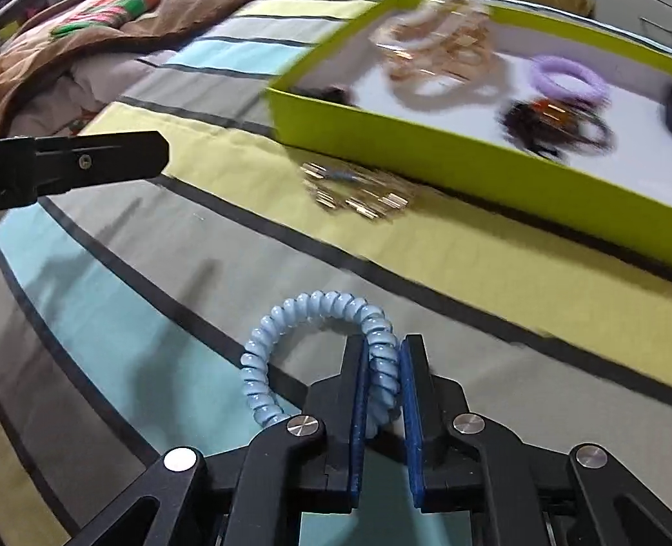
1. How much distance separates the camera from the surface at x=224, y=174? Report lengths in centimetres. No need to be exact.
around 19 centimetres
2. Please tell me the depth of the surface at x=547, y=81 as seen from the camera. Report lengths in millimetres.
around 182 millimetres
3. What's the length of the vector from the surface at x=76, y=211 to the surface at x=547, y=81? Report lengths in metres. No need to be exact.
around 0.29 metres
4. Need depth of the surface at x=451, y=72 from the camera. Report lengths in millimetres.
around 187 millimetres
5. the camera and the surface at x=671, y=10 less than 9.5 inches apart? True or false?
false
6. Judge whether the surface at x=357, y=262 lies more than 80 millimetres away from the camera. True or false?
true
